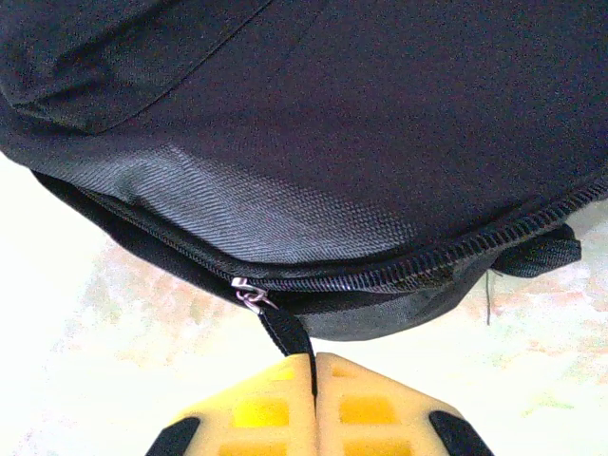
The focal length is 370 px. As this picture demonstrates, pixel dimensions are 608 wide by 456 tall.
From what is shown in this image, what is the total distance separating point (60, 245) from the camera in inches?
13.33

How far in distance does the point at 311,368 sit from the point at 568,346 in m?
0.188

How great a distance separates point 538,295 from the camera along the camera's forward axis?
8.24 inches

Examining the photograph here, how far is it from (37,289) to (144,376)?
5.82 inches

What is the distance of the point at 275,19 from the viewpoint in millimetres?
207

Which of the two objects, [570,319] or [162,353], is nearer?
[570,319]

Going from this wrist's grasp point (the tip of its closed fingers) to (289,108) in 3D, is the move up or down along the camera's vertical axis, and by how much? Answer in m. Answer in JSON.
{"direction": "up", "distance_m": 0.094}

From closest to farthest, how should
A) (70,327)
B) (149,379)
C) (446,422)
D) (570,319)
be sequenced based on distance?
(446,422), (570,319), (149,379), (70,327)

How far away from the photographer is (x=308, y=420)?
6.2cm

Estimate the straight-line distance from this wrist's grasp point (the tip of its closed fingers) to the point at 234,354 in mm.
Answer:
185

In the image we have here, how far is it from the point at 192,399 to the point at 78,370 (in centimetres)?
11.3

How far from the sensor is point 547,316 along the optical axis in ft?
0.675

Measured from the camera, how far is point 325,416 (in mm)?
64

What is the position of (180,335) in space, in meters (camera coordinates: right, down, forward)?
(-0.095, 0.081, 0.279)

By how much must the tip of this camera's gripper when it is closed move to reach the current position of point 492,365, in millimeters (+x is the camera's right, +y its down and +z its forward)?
(105, 42, 117)

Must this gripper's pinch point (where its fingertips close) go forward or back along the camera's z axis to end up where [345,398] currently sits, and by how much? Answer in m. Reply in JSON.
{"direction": "back", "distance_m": 0.022}

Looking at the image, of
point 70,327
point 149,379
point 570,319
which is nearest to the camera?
point 570,319

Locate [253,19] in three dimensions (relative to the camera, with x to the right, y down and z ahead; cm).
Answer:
(-3.0, -11.9, 20.9)

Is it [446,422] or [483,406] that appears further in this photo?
[483,406]

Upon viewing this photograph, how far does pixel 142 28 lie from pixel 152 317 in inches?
8.01

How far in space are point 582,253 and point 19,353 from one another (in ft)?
1.451

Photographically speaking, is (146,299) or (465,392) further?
(146,299)

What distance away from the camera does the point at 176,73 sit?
20.1cm

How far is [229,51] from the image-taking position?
0.662 ft

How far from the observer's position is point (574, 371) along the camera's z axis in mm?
197

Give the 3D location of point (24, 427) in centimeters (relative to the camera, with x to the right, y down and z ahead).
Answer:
(-23.8, 16.8, 30.9)

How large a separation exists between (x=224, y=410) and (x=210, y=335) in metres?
0.217
